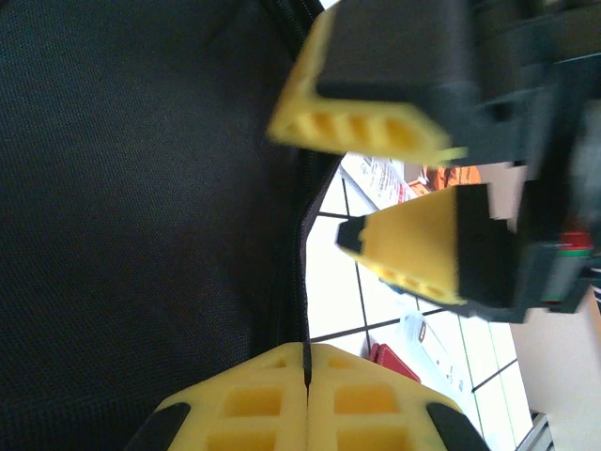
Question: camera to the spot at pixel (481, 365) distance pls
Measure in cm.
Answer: 48.0

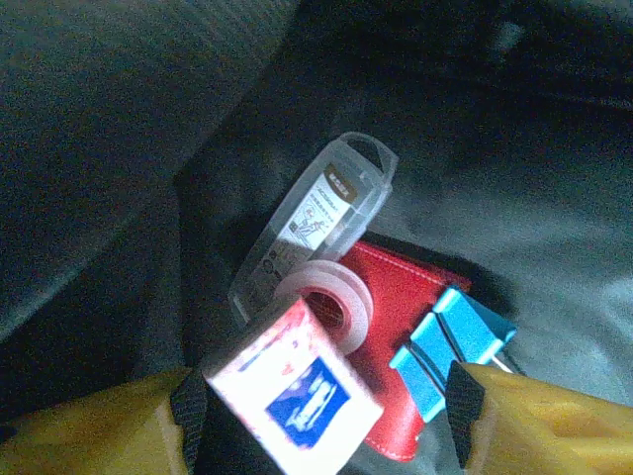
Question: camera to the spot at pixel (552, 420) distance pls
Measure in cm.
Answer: 7.0

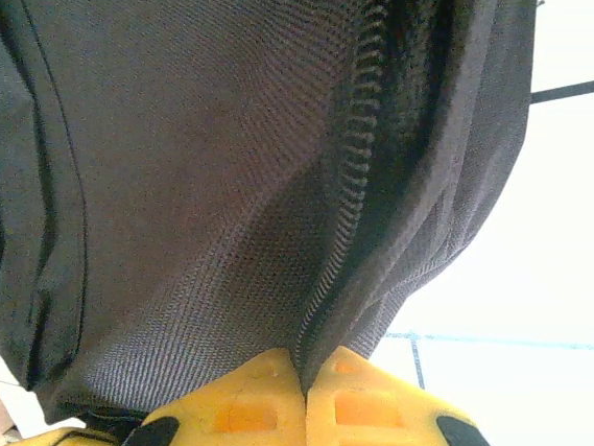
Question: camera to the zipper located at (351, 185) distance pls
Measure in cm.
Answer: 8.0

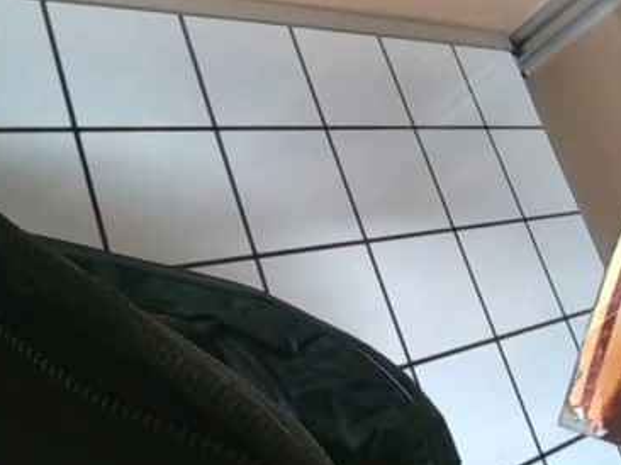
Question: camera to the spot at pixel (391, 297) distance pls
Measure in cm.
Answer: 51.0

